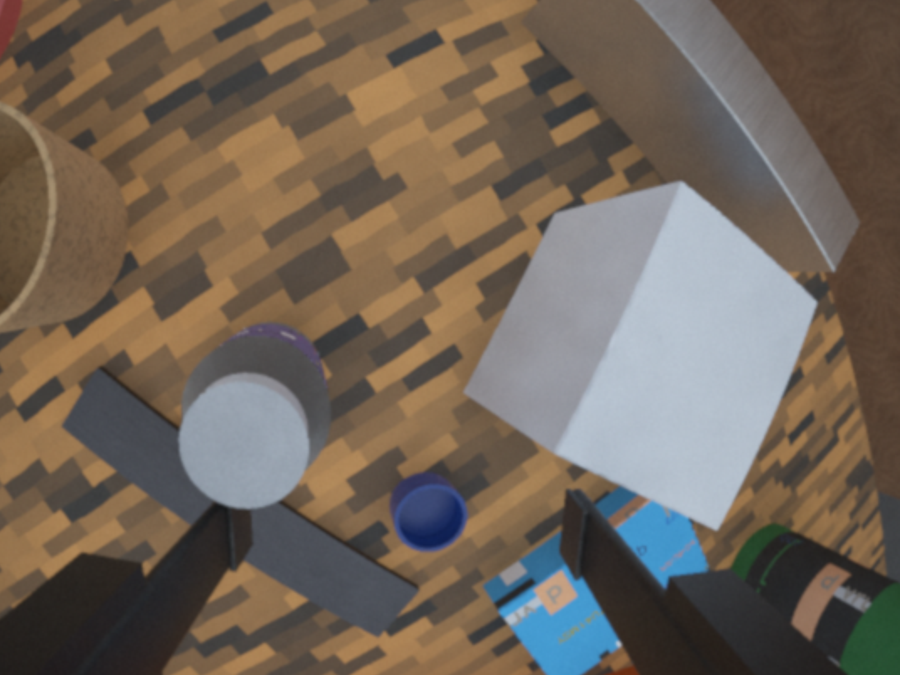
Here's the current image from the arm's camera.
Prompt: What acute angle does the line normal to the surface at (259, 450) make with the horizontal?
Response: 90 degrees

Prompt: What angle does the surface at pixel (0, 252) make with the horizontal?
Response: 0 degrees

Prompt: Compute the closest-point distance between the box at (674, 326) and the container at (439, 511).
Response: 1.4 inches

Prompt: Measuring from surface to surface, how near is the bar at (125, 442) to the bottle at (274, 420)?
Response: 0.8 inches

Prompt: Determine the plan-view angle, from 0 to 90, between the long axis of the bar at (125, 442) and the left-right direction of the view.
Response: 39 degrees

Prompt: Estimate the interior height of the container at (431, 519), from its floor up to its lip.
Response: 0.5 inches

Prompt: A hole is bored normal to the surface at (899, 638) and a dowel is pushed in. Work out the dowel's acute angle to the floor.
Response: 26 degrees

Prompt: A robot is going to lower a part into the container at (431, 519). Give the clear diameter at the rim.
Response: 1.1 inches

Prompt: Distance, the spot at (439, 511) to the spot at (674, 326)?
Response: 5.3 inches

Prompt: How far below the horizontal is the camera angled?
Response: 75 degrees

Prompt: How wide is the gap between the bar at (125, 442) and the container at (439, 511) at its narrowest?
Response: 0.7 inches

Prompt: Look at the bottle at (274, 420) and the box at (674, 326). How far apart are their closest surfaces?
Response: 2.3 inches

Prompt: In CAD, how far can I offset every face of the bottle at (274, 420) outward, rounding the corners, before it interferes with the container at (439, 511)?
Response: 2.0 inches

